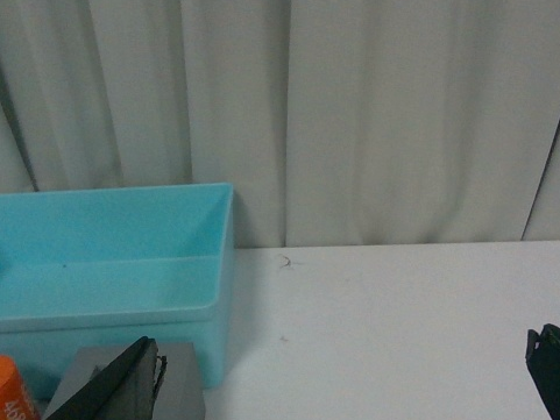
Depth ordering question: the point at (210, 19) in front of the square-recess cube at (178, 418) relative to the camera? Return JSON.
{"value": false}
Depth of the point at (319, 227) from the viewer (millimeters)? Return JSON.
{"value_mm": 611}
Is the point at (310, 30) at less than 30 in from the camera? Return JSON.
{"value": true}
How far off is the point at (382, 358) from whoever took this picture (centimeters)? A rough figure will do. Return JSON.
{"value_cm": 45}
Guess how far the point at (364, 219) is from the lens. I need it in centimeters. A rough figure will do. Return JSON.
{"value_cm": 61}
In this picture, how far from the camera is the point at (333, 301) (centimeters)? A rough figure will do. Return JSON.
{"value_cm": 52}
